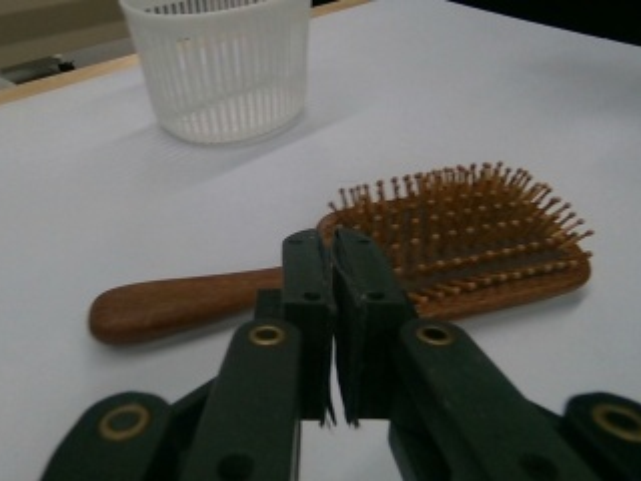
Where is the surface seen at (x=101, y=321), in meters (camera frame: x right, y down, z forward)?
(-0.097, 0.036, 0.183)

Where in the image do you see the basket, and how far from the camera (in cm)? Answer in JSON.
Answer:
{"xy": [217, 65], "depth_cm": 27.9}

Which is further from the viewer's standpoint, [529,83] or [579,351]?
[529,83]

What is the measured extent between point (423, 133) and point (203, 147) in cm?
16.9

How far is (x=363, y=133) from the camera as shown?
0.341m

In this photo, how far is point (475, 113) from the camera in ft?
1.214

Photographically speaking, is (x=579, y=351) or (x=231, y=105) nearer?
(x=579, y=351)

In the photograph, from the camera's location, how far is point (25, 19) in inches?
45.12

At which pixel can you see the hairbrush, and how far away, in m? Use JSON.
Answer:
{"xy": [457, 235], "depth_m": 0.230}

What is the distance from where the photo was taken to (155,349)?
7.58 inches

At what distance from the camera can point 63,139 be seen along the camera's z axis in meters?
0.325

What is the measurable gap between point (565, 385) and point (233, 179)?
0.217 m

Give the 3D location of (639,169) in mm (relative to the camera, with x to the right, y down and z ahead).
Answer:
(215, -48, 313)

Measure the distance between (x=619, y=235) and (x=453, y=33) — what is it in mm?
348

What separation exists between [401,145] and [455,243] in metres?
0.124

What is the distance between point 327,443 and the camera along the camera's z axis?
0.546 feet

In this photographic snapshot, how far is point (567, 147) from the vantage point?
0.332 meters

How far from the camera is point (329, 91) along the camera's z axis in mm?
397

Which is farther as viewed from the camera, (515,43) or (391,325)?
(515,43)
